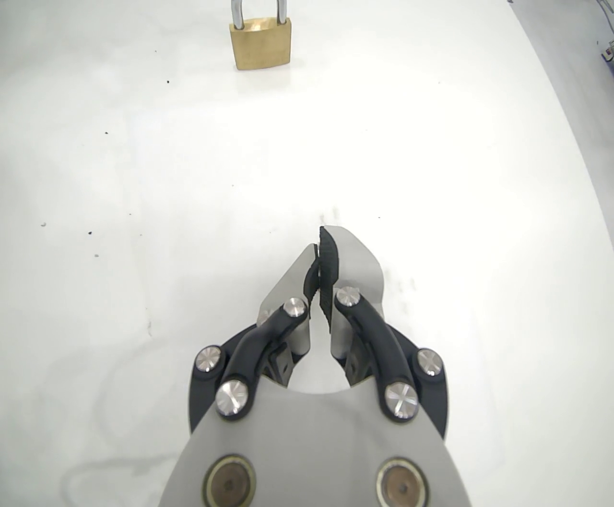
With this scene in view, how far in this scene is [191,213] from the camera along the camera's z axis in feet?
0.502

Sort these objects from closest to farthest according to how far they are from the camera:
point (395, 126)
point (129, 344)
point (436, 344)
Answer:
point (129, 344) → point (436, 344) → point (395, 126)

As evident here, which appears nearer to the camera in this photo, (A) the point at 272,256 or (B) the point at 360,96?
(A) the point at 272,256

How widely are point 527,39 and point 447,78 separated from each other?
172 millimetres

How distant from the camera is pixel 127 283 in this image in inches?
5.48

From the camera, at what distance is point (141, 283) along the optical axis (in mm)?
141

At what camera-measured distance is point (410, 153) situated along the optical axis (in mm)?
188

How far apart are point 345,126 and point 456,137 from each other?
0.335ft

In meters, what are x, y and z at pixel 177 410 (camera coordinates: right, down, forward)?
(-0.081, 0.102, 0.128)

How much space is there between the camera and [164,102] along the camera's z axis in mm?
166

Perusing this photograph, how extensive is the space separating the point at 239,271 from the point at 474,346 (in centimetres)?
17.8

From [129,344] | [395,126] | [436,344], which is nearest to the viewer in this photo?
[129,344]

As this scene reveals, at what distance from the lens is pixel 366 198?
0.568ft

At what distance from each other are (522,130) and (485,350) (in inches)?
8.44

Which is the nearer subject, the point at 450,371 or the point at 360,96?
the point at 450,371

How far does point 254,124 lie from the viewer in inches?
6.80

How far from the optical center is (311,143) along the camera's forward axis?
17.6cm

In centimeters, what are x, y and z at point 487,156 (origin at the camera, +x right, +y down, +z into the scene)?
(15.9, -7.5, 20.1)

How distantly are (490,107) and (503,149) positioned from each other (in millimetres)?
45

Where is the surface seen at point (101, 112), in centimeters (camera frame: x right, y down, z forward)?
(-15.8, -9.6, 15.7)

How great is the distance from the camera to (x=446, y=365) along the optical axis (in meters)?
0.157

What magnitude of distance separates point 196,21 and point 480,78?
276mm

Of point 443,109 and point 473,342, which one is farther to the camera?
point 443,109
